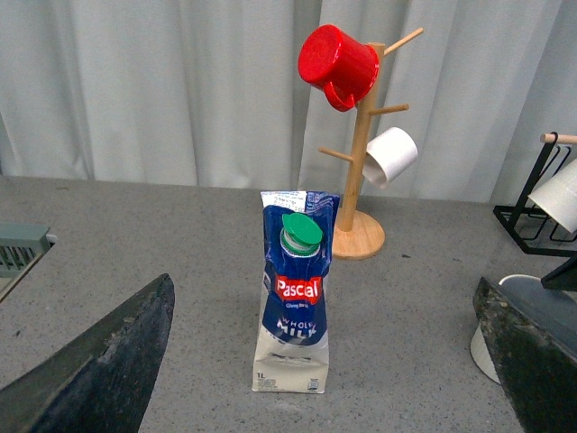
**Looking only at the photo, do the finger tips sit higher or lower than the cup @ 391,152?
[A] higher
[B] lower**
[B] lower

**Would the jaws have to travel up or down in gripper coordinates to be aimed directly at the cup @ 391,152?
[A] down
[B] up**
[A] down

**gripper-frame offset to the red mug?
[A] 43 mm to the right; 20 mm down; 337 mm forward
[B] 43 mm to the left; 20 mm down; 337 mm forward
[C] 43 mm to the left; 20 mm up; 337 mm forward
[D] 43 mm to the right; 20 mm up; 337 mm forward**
[D] 43 mm to the right; 20 mm up; 337 mm forward

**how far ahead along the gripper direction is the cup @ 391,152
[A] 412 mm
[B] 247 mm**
[A] 412 mm

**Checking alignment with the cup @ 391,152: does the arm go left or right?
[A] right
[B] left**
[A] right

